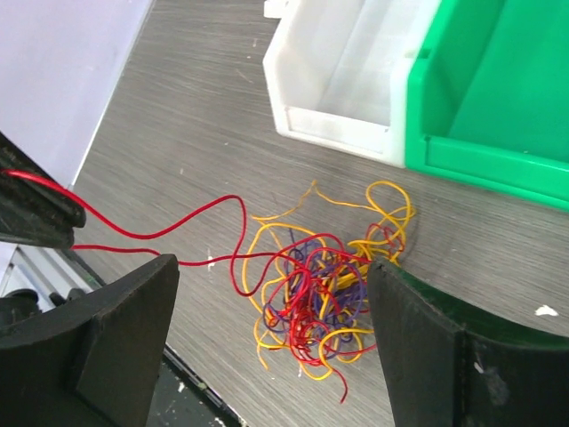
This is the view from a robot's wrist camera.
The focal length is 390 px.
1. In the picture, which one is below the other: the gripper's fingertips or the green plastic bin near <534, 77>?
The gripper's fingertips appear below the green plastic bin near <534, 77> in the picture.
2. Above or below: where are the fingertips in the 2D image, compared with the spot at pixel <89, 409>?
In the 2D image, the fingertips are above the spot at pixel <89, 409>.
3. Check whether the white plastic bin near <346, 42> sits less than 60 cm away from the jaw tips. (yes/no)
yes
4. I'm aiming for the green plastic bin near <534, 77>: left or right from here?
Right!
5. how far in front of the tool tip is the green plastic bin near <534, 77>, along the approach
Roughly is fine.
6 in or so.
